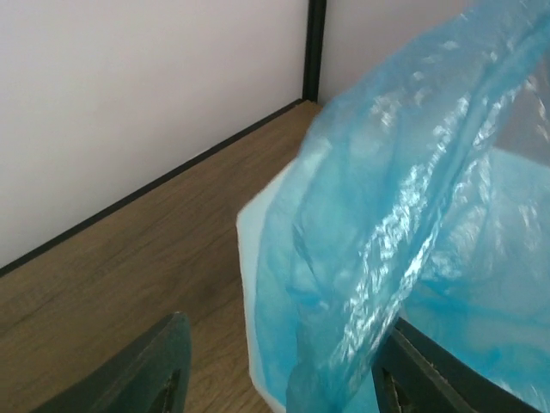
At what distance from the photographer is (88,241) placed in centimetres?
52.8

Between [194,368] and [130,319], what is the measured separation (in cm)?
11.3

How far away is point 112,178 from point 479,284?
558 mm

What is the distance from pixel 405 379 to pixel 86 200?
0.605 m

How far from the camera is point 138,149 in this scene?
0.584 m

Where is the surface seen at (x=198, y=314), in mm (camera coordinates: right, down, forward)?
(-108, 140, 449)

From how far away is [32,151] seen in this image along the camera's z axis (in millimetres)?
462

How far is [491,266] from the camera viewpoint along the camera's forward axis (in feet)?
0.744

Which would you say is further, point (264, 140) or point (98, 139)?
point (264, 140)

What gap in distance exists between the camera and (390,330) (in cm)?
7.9

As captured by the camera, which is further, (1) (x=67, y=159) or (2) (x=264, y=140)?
(2) (x=264, y=140)

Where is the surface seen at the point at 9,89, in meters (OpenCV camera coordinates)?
(-0.330, -0.147, 0.409)

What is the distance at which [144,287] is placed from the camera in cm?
47.4

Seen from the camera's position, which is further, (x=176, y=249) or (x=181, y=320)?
(x=176, y=249)

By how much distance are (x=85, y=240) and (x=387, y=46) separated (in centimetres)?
65.1

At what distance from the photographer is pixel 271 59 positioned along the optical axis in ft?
2.309

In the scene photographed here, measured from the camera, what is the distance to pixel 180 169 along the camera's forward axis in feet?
2.173
